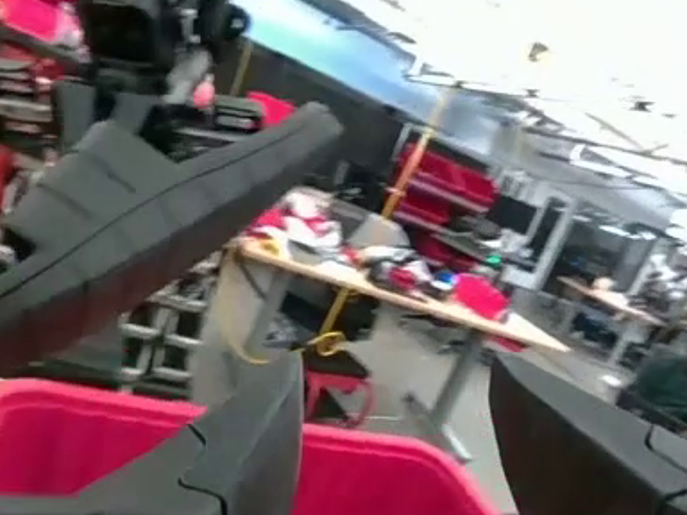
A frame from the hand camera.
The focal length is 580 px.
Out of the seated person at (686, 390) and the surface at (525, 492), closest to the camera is the surface at (525, 492).
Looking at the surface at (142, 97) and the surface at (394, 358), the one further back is the surface at (394, 358).
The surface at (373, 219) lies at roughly 3.1 metres from the camera.
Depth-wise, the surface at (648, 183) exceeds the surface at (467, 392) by 1.6 metres.
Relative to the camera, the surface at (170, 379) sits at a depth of 2.3 metres.
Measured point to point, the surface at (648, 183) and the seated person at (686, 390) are 3.4 metres apart.
